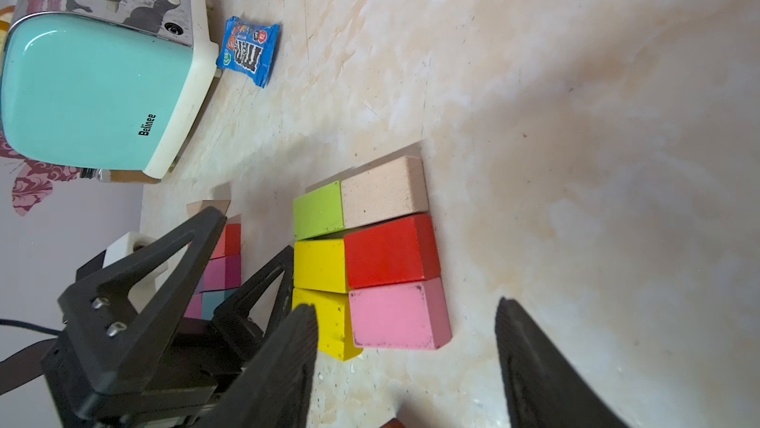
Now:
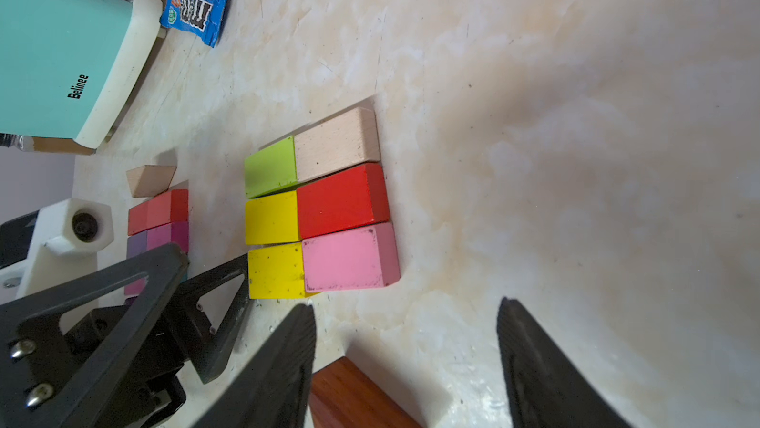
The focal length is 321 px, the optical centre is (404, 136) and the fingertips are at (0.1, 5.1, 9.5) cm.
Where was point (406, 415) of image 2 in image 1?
out of view
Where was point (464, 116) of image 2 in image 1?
[520, 168]
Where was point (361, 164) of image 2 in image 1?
[409, 216]
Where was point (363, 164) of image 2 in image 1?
[411, 215]
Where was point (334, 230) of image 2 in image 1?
[382, 283]
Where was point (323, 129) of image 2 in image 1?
[370, 176]
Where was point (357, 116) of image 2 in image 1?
[404, 165]
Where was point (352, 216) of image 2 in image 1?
[400, 270]
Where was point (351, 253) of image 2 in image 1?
[400, 310]
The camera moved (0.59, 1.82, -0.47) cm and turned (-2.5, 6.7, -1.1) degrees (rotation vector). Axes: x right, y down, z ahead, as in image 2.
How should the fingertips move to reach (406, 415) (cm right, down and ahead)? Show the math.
Match in image 1: out of view, so can't triangulate
Depth by eye ≈ 15.9 cm
Right of the camera ≈ 0.1 cm
Down from the camera ≈ 12.9 cm
From the fingertips = (right, down, depth) − fingertips = (0.1, 12.9, 15.9) − (0.1, 5.1, 9.5) = (0.0, 7.8, 6.4) cm
Would closing now pinch that exact spot? no
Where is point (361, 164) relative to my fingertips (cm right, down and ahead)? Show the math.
Match in image 1: (409, 216)
Lens distortion: small, but non-square pixels can throw off triangulation
Depth by eye ≈ 18.1 cm
Right of the camera = (x − centre x) × depth / focal length = (361 − 404) × 18.1 / 321 = -2.4 cm
Down from the camera = (y − centre y) × depth / focal length = (164 − 136) × 18.1 / 321 = 1.6 cm
From the fingertips = (right, down, depth) − fingertips = (-2.4, 1.6, 18.1) − (0.1, 5.1, 9.5) = (-2.5, -3.5, 8.6) cm
Would closing now pinch that exact spot? no
